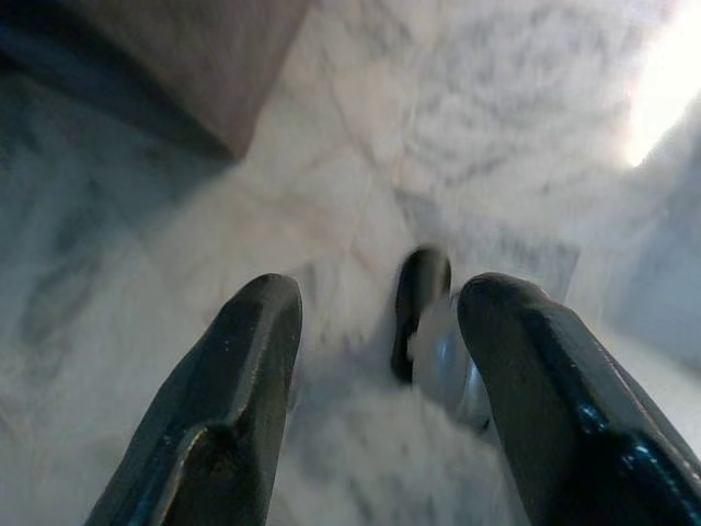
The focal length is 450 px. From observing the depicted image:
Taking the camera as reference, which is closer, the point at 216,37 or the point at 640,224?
the point at 216,37

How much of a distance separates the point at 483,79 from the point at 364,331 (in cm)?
39.9

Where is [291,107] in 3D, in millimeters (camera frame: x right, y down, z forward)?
(-91, -221, 636)

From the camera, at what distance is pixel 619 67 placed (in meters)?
0.629

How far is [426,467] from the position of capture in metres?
0.633

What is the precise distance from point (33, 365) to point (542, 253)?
76.1 centimetres

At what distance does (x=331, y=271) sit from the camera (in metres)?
0.640

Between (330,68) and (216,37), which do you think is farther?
(330,68)

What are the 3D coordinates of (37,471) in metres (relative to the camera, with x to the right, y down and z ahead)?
(-0.469, 0.310, 0.650)

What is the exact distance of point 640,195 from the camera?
0.629m

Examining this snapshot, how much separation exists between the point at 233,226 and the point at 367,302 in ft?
0.729

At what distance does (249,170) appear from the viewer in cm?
63.9

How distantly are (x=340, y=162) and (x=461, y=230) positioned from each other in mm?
199

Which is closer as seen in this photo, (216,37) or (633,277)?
(216,37)

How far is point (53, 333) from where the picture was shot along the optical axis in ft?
2.127

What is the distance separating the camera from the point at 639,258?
62.9 cm

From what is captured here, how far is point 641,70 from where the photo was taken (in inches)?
24.74

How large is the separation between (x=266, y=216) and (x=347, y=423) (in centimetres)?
31.9

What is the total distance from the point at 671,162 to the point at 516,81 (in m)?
0.250

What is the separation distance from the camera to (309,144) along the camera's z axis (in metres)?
0.637

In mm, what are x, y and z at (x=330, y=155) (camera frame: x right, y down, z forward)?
(-36, -154, 637)
